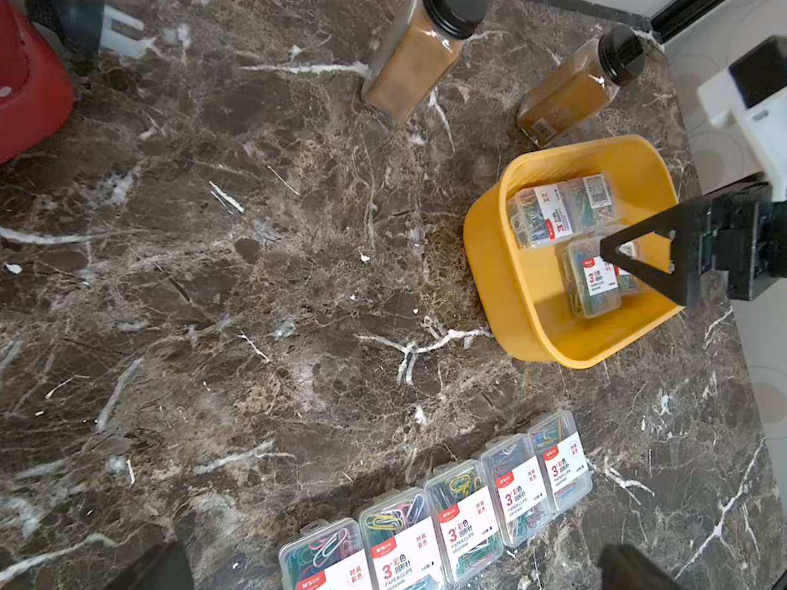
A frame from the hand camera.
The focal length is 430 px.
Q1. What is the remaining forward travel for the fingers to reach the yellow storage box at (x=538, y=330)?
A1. approx. 21.4 centimeters

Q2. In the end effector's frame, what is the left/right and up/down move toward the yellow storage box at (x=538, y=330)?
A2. right by 10.8 centimeters, down by 5.7 centimeters

